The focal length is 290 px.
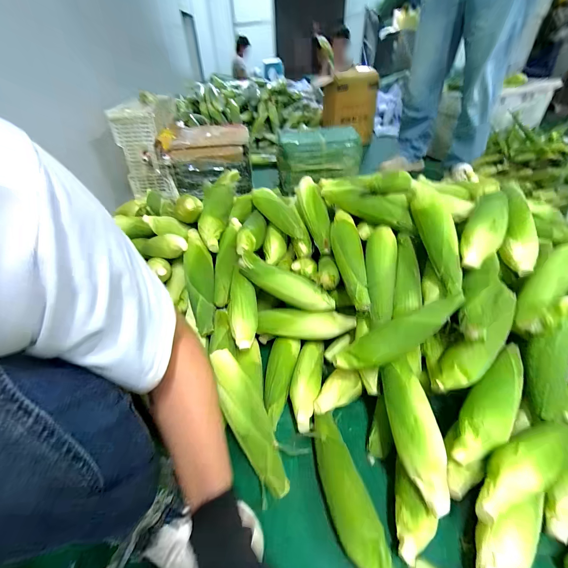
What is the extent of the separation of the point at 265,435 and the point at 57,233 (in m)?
0.461

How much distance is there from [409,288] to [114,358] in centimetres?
54.9

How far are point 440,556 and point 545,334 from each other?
1.298 feet

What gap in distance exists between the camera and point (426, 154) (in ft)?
5.306

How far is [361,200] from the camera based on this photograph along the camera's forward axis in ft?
2.182

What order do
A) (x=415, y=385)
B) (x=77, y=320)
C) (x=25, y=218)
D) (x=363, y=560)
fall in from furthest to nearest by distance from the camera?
(x=415, y=385), (x=363, y=560), (x=77, y=320), (x=25, y=218)

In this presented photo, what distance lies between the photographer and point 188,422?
0.983 feet

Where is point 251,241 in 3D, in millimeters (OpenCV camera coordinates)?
(-73, -97, 656)

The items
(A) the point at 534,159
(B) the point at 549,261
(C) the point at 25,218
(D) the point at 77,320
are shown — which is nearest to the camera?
(C) the point at 25,218

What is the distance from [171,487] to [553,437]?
55.0 centimetres

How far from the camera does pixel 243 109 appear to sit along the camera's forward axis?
210.5 centimetres

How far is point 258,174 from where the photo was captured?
71.40 inches

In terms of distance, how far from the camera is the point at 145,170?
1.211 m

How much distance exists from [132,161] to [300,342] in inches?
41.20

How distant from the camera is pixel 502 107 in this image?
5.112ft

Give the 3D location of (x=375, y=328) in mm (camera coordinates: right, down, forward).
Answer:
(170, 83, 539)

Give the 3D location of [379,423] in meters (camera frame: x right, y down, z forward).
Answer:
(0.183, 0.267, 0.551)

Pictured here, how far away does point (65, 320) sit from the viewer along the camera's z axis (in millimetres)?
162

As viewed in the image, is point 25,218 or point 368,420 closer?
point 25,218

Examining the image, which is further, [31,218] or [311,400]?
[311,400]

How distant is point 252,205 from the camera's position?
2.725 feet

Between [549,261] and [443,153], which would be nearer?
[549,261]

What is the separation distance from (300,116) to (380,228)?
5.713 ft
